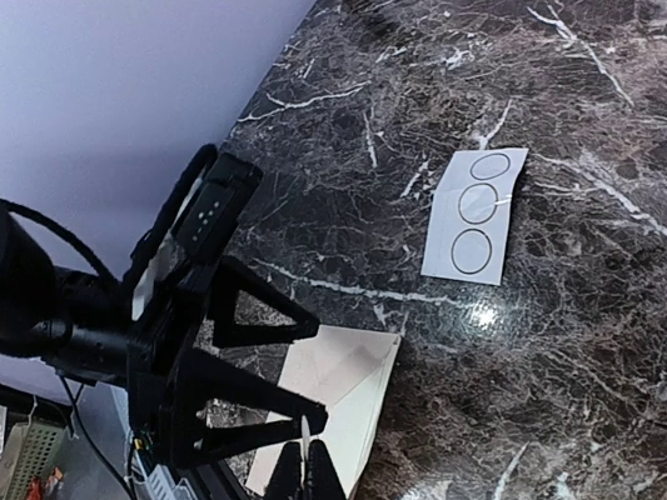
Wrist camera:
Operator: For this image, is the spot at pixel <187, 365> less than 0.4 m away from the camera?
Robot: yes
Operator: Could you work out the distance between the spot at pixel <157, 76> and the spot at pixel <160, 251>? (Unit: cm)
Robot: 53.5 cm
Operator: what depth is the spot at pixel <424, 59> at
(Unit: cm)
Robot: 42.6 cm
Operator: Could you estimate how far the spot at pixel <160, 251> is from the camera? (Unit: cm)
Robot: 21.4 cm
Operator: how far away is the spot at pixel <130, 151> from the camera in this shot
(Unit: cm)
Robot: 63.2 cm
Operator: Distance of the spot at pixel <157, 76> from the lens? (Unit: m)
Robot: 0.622 m
